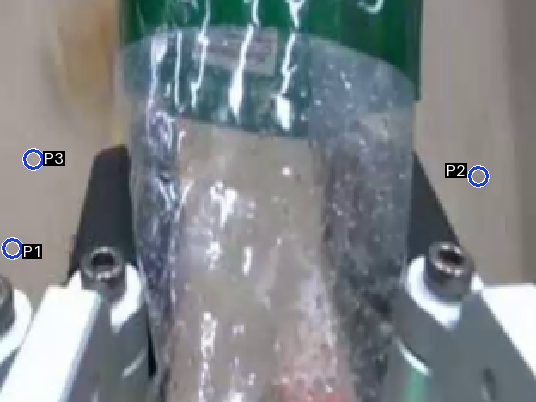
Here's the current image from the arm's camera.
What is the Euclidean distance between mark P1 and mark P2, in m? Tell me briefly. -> About 0.491 m.
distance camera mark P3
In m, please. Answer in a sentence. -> I'd estimate 0.589 m.
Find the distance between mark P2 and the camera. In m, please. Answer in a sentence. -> It's roughly 0.657 m from the lens.
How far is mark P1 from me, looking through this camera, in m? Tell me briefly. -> 0.521 m or so.
